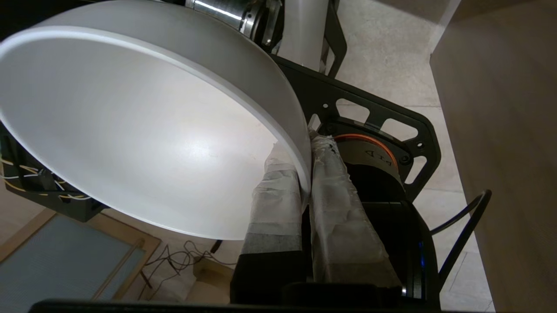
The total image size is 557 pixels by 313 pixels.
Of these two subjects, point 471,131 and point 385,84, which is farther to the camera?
point 385,84

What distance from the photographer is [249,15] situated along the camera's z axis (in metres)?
0.669

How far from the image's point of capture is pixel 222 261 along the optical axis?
167.2cm

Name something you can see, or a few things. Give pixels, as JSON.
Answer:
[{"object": "dish", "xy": [144, 130]}]

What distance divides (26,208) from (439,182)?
7.685 feet

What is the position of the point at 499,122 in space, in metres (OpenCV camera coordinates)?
(0.283, -0.047, 0.358)

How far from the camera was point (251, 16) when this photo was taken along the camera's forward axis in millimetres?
669

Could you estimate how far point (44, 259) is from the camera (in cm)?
147.2

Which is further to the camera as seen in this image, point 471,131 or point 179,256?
point 179,256

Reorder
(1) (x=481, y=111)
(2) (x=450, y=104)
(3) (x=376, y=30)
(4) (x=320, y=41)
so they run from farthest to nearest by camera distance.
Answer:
(3) (x=376, y=30), (4) (x=320, y=41), (2) (x=450, y=104), (1) (x=481, y=111)

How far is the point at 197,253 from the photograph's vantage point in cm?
168.1

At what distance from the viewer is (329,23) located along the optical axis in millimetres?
624

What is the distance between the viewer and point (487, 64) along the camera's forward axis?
43.3cm

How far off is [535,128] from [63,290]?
1.932 metres

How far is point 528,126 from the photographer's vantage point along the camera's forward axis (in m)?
0.303

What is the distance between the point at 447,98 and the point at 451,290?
1.171 metres

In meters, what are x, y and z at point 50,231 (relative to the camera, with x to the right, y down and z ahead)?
(-1.277, 0.403, 1.544)

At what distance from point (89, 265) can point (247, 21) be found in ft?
5.156
